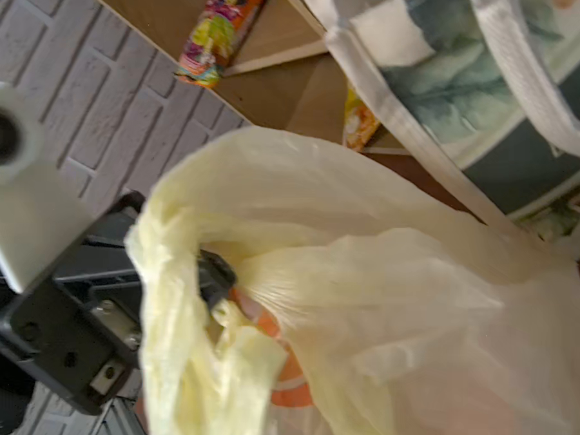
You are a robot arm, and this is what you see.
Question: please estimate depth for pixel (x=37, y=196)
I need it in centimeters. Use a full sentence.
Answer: Relative to the camera, pixel (x=37, y=196) sits at a depth of 22.4cm.

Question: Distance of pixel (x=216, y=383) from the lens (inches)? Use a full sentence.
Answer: The z-distance from the camera to pixel (x=216, y=383) is 5.1in.

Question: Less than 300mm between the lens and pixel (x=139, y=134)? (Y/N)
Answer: N

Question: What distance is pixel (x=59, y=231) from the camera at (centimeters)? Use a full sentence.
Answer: Along the camera's viewing axis, pixel (x=59, y=231) is 23.3cm out.

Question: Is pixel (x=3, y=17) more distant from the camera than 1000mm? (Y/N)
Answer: N

